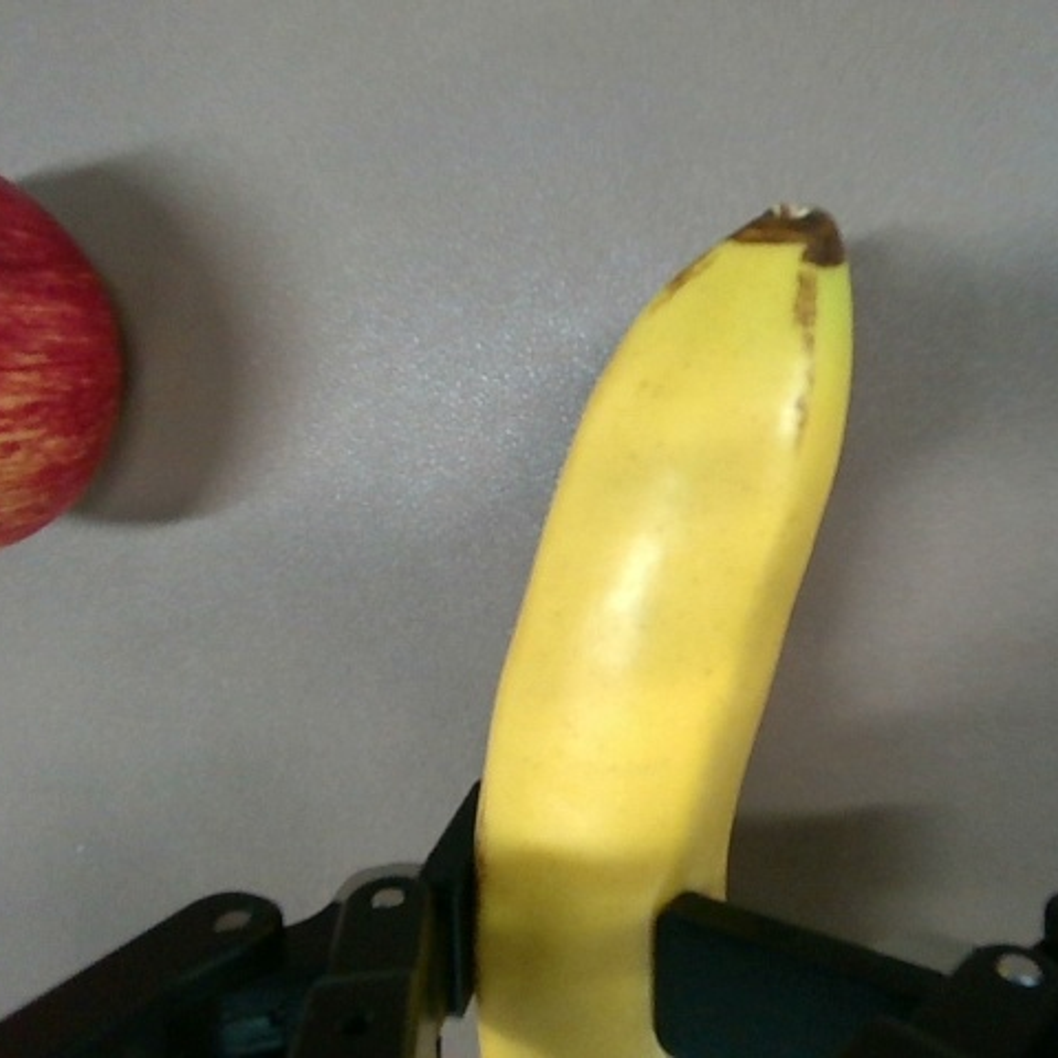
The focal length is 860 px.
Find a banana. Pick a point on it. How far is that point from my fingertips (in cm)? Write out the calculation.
Where the fingertips would meet: pixel (592, 861), depth ≈ 16.4 cm
Banana: pixel (706, 450), depth ≈ 11.1 cm
Ahead = object depth - fingertip depth = 11.1 - 16.4 = -5.3 cm
Right of the fingertips ≈ 1.8 cm
Down from the fingertips ≈ -7.4 cm
Straight-line distance = sqrt(ahead^2 + right^2 + down^2) = sqrt((-5.3)^2 + 1.8^2 + (-7.4)^2) = 9.3 cm
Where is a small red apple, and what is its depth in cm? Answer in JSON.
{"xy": [25, 318], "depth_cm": 13.4}
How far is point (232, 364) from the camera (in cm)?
16.9
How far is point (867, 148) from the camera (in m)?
0.139
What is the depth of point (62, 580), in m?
0.188
